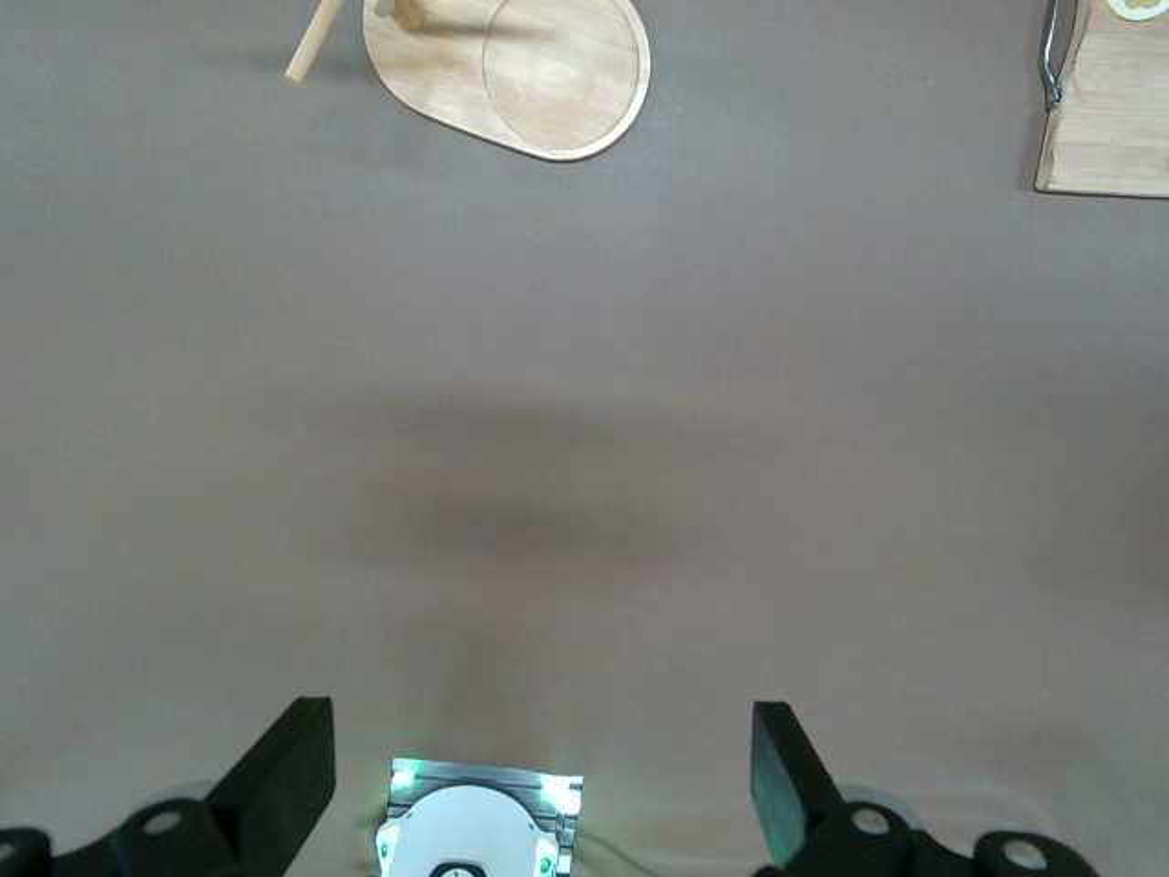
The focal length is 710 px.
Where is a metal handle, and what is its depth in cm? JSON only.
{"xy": [1045, 57], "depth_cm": 54.6}
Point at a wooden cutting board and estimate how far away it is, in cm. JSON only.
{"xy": [1105, 128], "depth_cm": 55.2}
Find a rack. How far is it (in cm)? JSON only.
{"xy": [548, 83], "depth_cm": 54.4}
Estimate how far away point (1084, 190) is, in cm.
56.9
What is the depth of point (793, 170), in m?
0.571
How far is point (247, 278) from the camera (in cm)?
58.7
